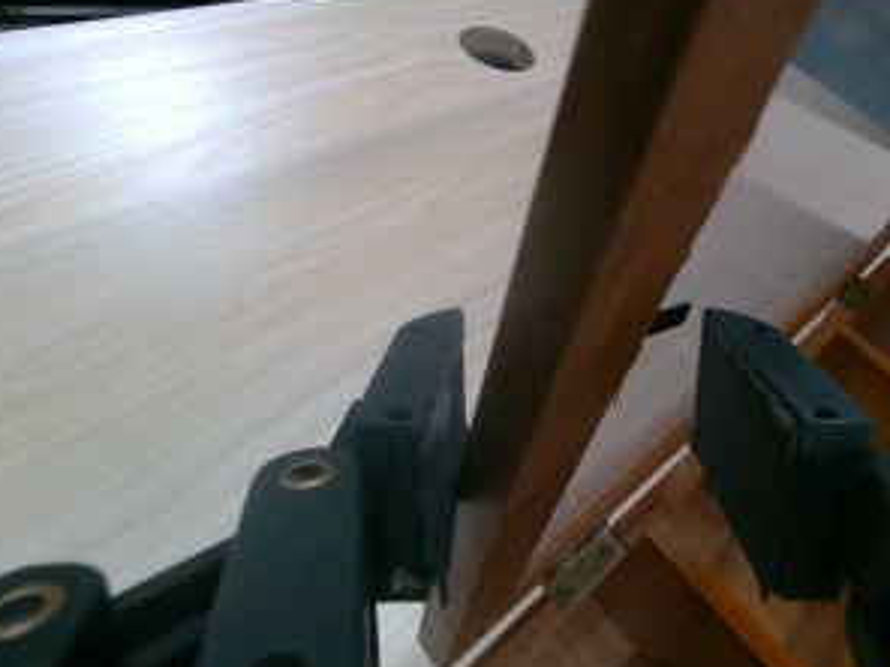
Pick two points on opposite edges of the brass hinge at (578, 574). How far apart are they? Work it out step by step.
True span ~ 2.2 cm
Endpoints: (553, 600), (614, 539)
Apparent span = sqrt((614 - 553)**2 + (600 - 539)**2) = 86 px
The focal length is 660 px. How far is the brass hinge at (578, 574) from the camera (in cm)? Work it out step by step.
Depth = focal length * true span / apparent span = 660 * 2.2 / 86 = 16.9 cm
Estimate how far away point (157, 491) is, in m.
0.19
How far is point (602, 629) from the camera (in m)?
0.20
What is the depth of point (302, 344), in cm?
23.7
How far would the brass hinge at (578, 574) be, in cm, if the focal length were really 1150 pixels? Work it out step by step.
Depth = focal length * true span / apparent span = 1150 * 2.2 / 86 = 29.4 cm
